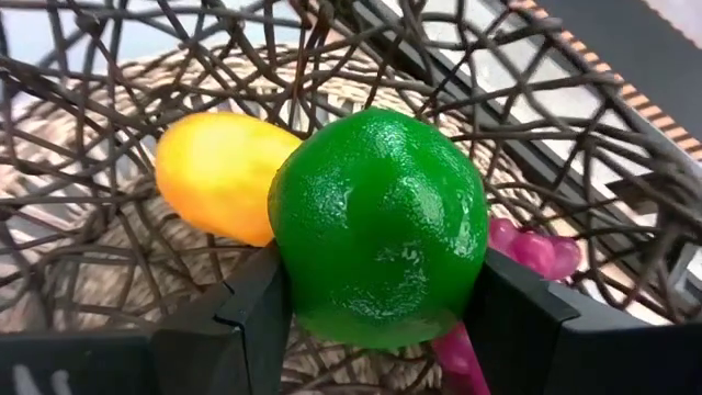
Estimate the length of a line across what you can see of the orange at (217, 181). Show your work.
Real size ≈ 4.9 cm
Endpoints: (203, 230), (237, 113)
Size in the image = √((237 − 203)² + (230 − 113)²) = 122 px
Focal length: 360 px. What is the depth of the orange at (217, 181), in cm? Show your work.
Distance from the camera = focal length × real size ÷ size in the image = 360 × 4.9 ÷ 122 = 14.5 cm
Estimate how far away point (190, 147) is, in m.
0.134
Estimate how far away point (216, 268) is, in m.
0.180
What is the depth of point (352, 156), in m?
0.078
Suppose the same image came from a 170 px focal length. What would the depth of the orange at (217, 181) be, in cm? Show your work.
Distance from the camera = focal length × real size ÷ size in the image = 170 × 4.9 ÷ 122 = 6.8 cm
